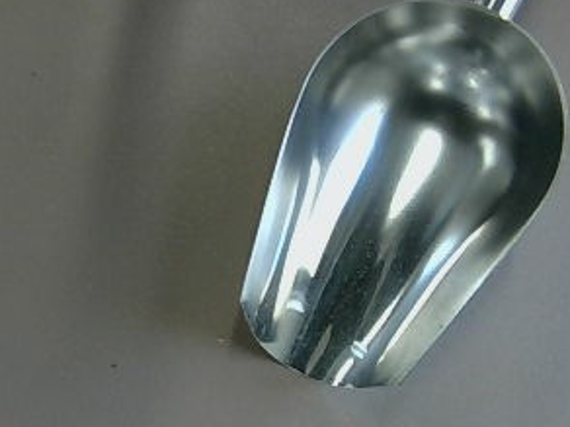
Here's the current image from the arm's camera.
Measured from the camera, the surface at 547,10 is 0.395 metres away.
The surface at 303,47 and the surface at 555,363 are 0.165 metres apart.
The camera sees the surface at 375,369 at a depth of 0.339 metres.
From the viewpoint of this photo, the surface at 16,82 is 0.368 metres away.
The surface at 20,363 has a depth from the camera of 0.347 metres.
